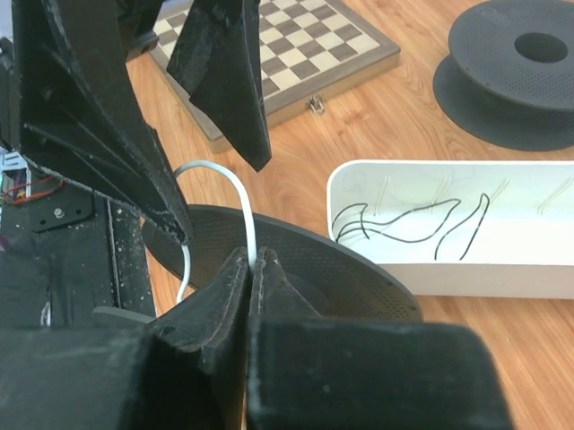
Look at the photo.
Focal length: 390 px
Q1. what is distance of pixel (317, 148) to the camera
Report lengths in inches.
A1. Its depth is about 18.3 in.

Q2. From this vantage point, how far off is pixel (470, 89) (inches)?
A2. I'd say 19.6 in.

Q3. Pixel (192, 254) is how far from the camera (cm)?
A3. Close to 23.1 cm.

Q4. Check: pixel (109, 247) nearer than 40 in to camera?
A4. yes

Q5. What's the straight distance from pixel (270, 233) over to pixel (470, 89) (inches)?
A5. 16.7 in or so.

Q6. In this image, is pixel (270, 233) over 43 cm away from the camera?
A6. no

